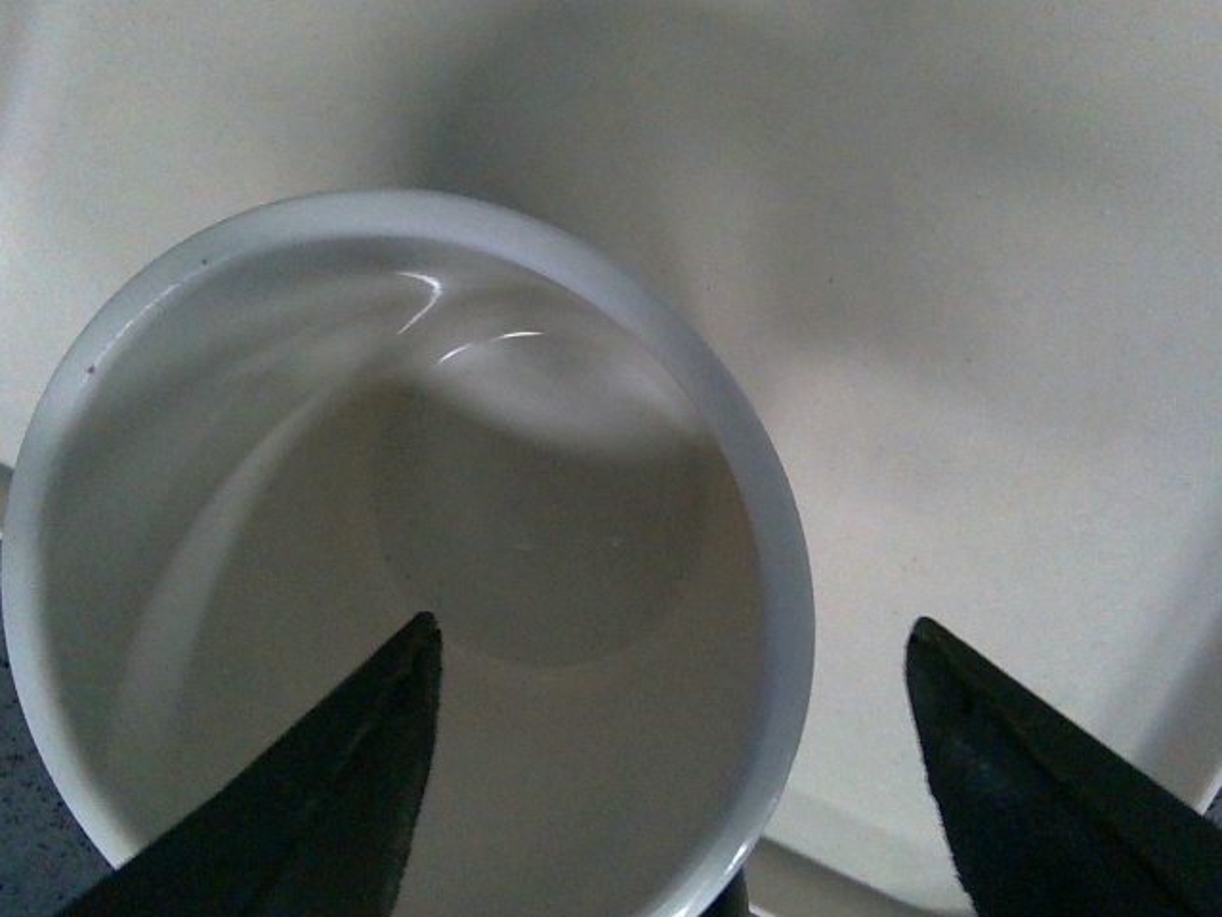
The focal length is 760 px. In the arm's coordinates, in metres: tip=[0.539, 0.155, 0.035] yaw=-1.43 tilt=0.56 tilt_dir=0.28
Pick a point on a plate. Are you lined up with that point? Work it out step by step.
Plate: at (936, 220)
Spot straight below the gripper: (672, 584)
Error right in the image ≈ 0.051 m
Error up in the image ≈ 0.075 m
Image right, in the arm's axes = (cos(yaw), sin(yaw)) = (cos(-1.43), sin(-1.43)) = (0.140, -0.990)
Image up, in the arm's axes = (-sin(yaw), cos(yaw)) = (0.990, 0.140)
Move = error right × image right + error up × image up = 0.051 × (0.140, -0.990) + 0.075 × (0.990, 0.140) = (0.081, -0.040) m
New position = tip + move = (0.539, 0.155) + (0.081, -0.040) = (0.620, 0.115) m
Distance to move = √(0.081² + (-0.040)²) = 0.090 m
Lined up (within 0.02 m)? 0.090 ≥ 0.02, so no
